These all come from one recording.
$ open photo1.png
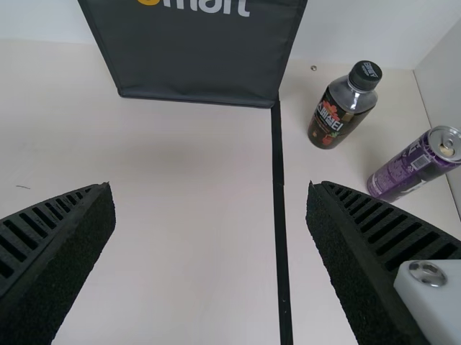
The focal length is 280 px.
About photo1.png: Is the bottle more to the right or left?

Right

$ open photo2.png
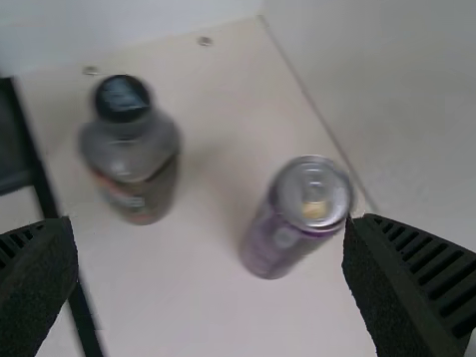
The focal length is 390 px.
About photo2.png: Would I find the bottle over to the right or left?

Left

